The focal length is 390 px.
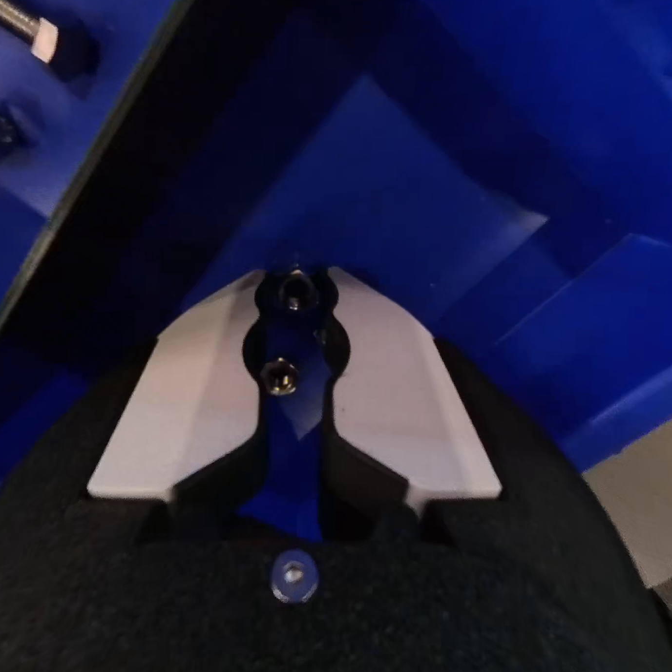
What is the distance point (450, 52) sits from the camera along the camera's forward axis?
0.366 feet

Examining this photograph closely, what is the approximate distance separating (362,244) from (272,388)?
0.066 metres

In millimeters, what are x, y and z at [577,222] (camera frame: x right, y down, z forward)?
(81, -40, 140)

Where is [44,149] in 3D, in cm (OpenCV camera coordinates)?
(-9.6, -6.1, 11.4)

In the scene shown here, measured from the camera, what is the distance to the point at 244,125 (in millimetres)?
117

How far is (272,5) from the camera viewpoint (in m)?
0.081

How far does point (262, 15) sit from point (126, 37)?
53mm

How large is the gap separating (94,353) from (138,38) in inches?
4.55

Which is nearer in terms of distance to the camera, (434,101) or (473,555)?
(473,555)

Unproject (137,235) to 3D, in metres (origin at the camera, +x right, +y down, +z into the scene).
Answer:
(-0.072, -0.036, 0.131)

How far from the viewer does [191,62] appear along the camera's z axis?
61 mm

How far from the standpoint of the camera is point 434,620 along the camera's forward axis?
0.050m

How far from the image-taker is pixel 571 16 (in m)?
0.077

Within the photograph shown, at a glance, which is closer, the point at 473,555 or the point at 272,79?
the point at 473,555

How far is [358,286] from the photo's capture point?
11.5cm

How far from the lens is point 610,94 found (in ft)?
0.293

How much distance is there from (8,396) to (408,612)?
0.406ft

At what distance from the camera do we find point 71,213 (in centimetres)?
5.9

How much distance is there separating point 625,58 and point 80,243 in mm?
115

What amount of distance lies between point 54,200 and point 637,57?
161 mm

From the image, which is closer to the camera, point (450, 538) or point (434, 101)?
point (450, 538)
